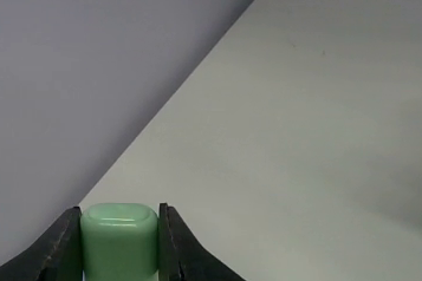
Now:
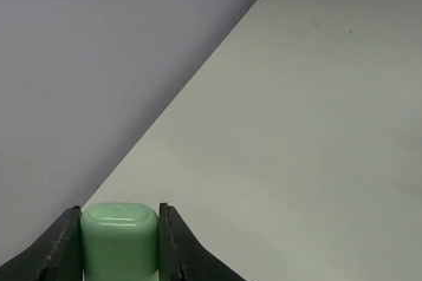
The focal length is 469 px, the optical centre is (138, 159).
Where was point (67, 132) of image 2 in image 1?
[53, 144]
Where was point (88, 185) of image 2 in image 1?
[73, 195]
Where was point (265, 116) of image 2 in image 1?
[241, 132]
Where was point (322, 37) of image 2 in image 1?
[296, 57]
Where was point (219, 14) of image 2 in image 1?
[201, 31]
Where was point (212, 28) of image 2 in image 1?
[194, 45]
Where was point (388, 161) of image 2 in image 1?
[351, 179]
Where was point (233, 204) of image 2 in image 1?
[208, 217]
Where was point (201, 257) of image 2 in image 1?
on the gripper
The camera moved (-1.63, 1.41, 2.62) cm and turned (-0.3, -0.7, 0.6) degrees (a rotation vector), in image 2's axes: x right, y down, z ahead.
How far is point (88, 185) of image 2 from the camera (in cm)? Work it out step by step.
In image 1: (73, 195)
Lens distortion: small
With the camera's turn undone = (73, 195) rotated by (0.3, 0.7, -0.6) degrees = (79, 193)
Shift in x = 79 - 88 = -9 px, too small to triangulate
Depth by eye ~ 68.9 cm
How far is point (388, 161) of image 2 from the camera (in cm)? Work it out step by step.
In image 1: (351, 179)
Lens distortion: small
With the camera's turn undone = (351, 179) rotated by (0.3, 0.7, -0.6) degrees = (358, 174)
Shift in x = 358 - 388 = -30 px
Pixels from centre = 358 - 138 = 220 px
Depth = (focal length * move right - pixels from centre * move ahead) / shift = (469 * (-1.63) - 220 * 2.62) / (-30) = (-764.47 - 576.4) / (-30) = -1340.87 / (-30) = 44.7 cm
